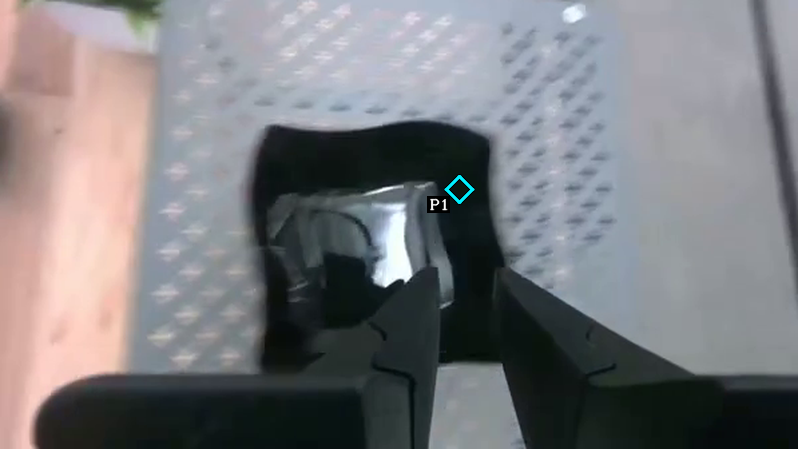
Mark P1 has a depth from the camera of 18.5 cm.
